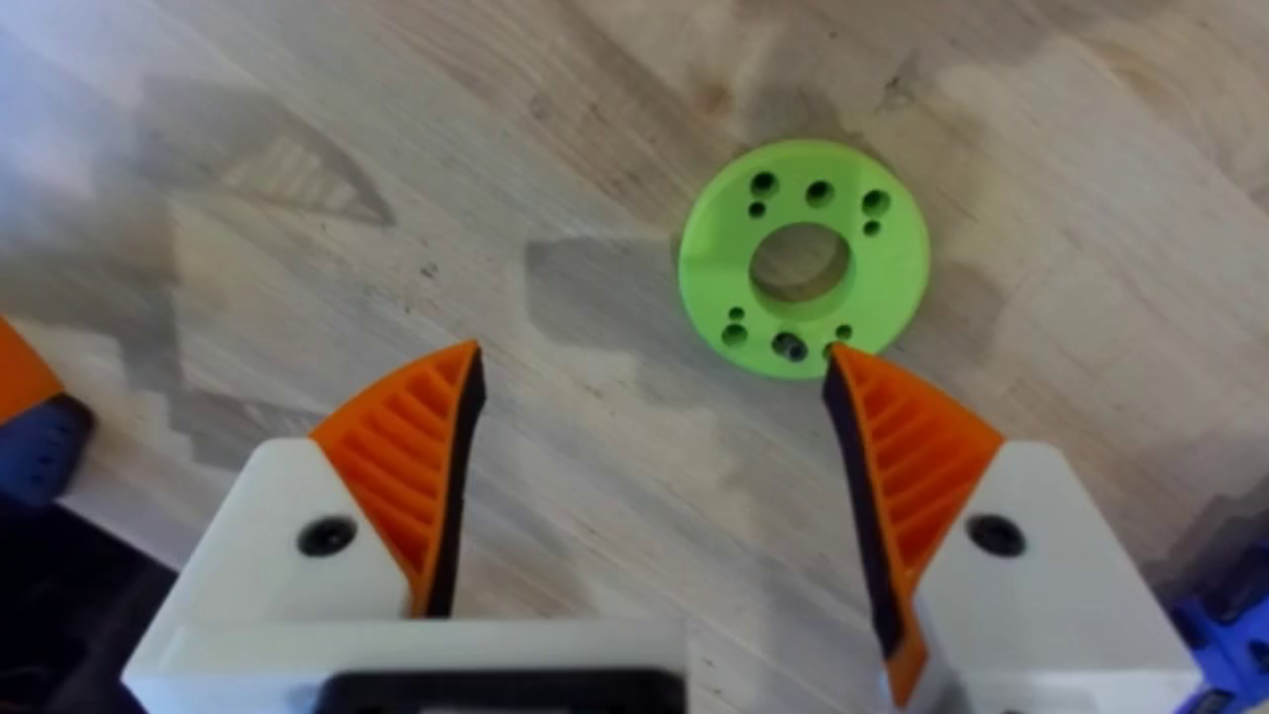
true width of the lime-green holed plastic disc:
9.1 centimeters
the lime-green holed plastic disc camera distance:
25.4 centimeters
